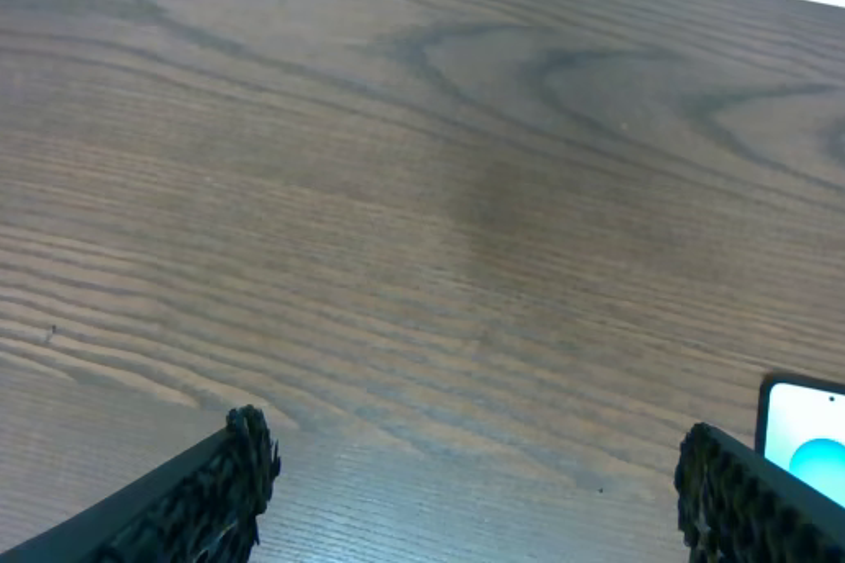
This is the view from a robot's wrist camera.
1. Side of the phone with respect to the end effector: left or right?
right
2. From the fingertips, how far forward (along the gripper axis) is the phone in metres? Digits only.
0.161
